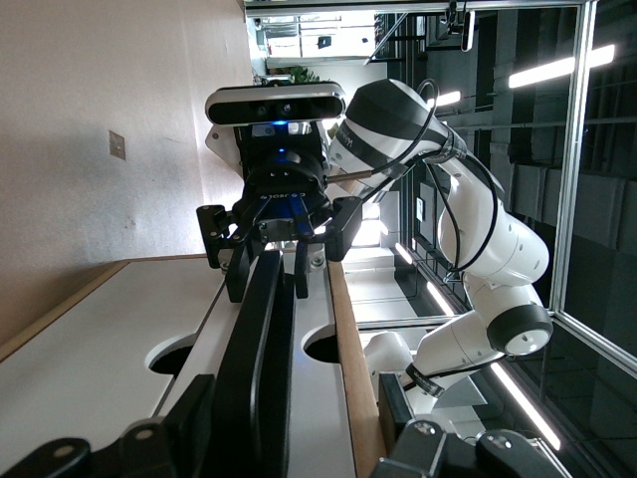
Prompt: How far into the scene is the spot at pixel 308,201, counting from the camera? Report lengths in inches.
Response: 12.5

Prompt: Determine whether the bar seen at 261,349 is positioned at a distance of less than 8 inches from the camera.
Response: Yes.

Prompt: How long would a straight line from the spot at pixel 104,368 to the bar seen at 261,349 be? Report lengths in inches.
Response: 4.3

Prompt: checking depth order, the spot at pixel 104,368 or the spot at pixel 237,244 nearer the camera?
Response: spot at pixel 104,368

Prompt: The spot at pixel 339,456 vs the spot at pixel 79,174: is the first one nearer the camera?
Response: Yes.

